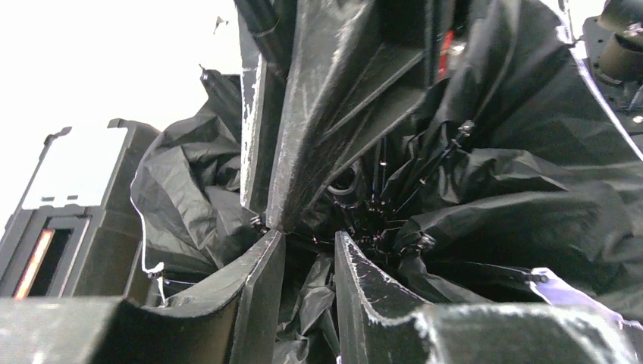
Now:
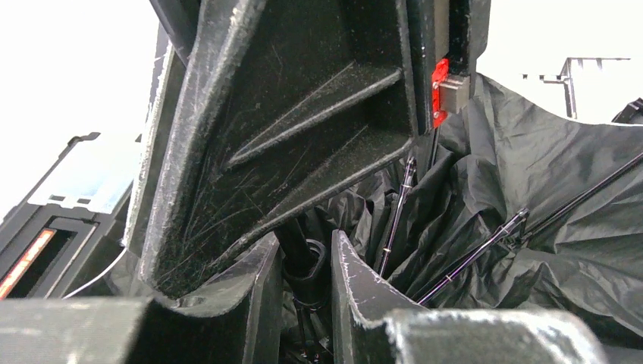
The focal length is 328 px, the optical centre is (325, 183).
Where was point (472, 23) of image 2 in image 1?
moved
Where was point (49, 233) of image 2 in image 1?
[49, 234]
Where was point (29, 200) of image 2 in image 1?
[23, 206]
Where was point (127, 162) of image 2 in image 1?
[105, 151]
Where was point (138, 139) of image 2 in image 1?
[111, 125]
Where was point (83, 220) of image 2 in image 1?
[76, 215]
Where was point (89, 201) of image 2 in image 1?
[77, 196]
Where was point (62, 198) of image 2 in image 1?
[52, 198]
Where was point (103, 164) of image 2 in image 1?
[82, 157]
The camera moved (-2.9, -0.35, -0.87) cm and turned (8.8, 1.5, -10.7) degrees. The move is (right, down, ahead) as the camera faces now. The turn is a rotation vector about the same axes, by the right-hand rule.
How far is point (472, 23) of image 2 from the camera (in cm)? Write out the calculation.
In image 1: it moved, so can't triangulate
Estimated depth ~ 7.9 cm
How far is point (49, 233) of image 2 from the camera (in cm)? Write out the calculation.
In image 1: (49, 234)
Lens distortion: small
Without the rotation = (49, 234) rotated by (-8.8, -1.5, 10.7) degrees = (17, 232)
Parallax in x = 17 - 49 = -32 px
Pixels from centre = 17 - 325 = -308 px
Depth = (focal length * move right - pixels from centre * move ahead) / parallax = (328 * (-2.9) - (-308) * (-0.87)) / (-32) = (-951.2 - 267.96) / (-32) = -1219.16 / (-32) = 38.1 cm
